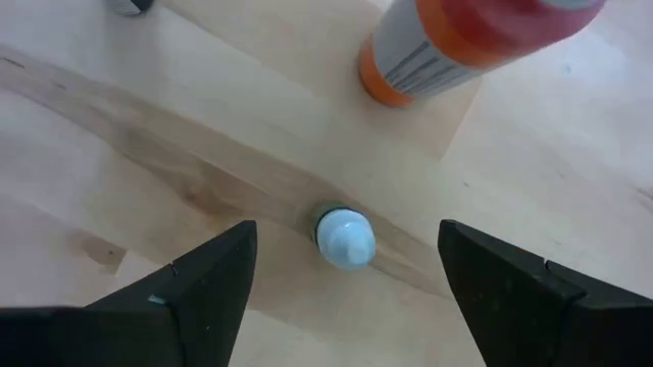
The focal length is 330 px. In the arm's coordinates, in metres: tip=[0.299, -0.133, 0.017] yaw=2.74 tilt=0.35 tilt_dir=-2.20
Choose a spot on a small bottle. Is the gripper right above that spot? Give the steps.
Small bottle: at (343, 234)
Where the gripper would land: (357, 240)
Error right in the image ≈ -0.006 m
Error up in the image ≈ 0.003 m
Image right, in the arm's axes = (cos(yaw), sin(yaw)) = (cos(2.74), sin(2.74)) = (-0.920, 0.391)
Image up, in the arm's axes = (-sin(yaw), cos(yaw)) = (-0.391, -0.920)
Move = error right × image right + error up × image up = -0.006 × (-0.920, 0.391) + 0.003 × (-0.391, -0.920) = (0.004, -0.005) m
Target = tip + move = (0.299, -0.133) + (0.004, -0.005) = (0.303, -0.138) m
Length of the move = √(0.004² + (-0.005)²) = 0.006 m
Lined up (within 0.02 m)? 0.006 < 0.02, so yes
